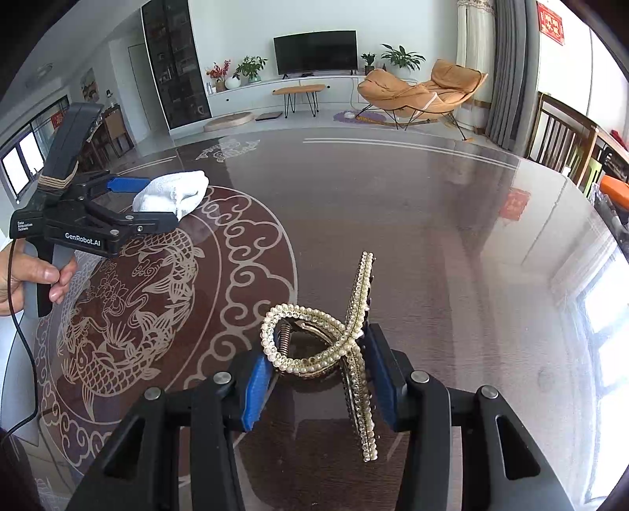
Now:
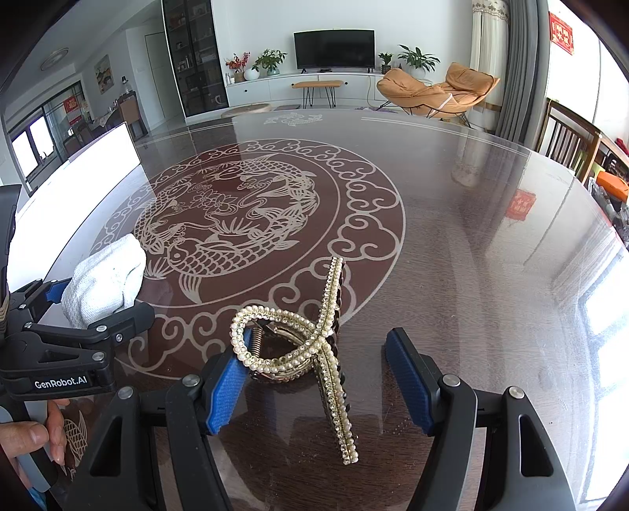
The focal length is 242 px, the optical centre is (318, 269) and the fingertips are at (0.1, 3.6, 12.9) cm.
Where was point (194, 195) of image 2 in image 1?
[102, 277]
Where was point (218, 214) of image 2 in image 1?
[110, 313]
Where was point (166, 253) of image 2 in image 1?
[76, 354]
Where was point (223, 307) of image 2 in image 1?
[110, 429]
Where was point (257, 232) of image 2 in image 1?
[131, 349]
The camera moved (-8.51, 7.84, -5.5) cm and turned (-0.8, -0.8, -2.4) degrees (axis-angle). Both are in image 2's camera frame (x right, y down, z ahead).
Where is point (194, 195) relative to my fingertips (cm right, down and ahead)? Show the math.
Same point in image 1: (102, 277)
Lens distortion: too large to triangulate
Depth ~ 23.3 cm
Right of the camera ~ -13.8 cm
Down from the camera ~ -8.2 cm
From the fingertips = (right, down, depth) - fingertips = (-13.8, -8.2, 23.3) - (0.1, 3.6, 12.9) = (-13.9, -11.8, 10.4) cm
Would closing now pinch that exact spot? no
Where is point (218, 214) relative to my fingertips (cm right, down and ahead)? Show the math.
Same point in image 1: (110, 313)
Lens distortion: too large to triangulate
Depth ~ 20.5 cm
Right of the camera ~ -9.2 cm
Down from the camera ~ -5.1 cm
From the fingertips = (right, down, depth) - fingertips = (-9.2, -5.1, 20.5) - (0.1, 3.6, 12.9) = (-9.3, -8.7, 7.6) cm
Would closing now pinch that exact spot? no
